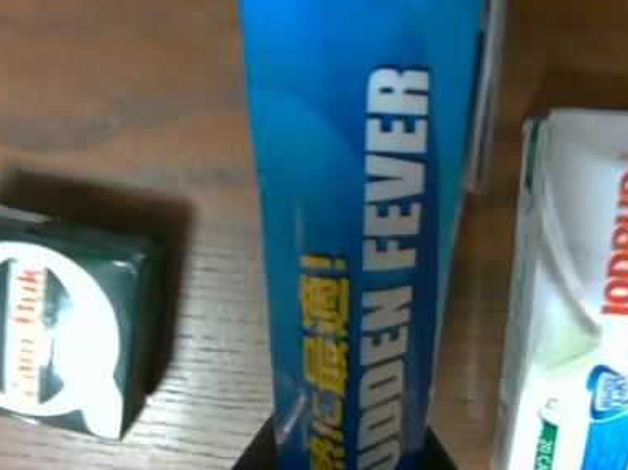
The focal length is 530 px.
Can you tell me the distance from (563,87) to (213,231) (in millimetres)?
121

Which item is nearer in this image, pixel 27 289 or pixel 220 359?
pixel 27 289

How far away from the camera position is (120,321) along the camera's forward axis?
0.530 feet

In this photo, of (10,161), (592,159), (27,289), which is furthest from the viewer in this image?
(10,161)

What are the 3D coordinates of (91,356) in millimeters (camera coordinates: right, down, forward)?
(-67, 37, 164)

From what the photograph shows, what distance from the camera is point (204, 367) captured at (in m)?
0.192

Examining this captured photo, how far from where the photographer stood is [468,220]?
173mm

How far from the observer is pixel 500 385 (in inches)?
6.86

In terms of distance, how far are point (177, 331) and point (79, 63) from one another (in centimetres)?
9.3

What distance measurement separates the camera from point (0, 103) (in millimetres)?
177

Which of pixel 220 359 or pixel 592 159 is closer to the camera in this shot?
pixel 592 159

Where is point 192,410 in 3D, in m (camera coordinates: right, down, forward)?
(-0.044, 0.064, 0.196)

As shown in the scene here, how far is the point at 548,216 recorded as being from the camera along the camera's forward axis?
14.5 cm

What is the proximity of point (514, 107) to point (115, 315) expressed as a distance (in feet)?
0.452

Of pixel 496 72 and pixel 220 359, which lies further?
pixel 220 359

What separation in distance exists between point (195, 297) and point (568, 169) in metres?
0.125

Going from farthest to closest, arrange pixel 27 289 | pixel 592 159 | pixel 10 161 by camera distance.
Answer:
pixel 10 161
pixel 27 289
pixel 592 159

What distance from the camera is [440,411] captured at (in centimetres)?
18.9

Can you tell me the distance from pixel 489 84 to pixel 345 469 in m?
0.137

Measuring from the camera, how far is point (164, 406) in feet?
0.644

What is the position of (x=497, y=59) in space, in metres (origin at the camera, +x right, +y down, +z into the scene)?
(0.057, -0.054, 0.162)

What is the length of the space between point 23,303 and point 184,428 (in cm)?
7.3

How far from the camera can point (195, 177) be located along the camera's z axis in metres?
0.177
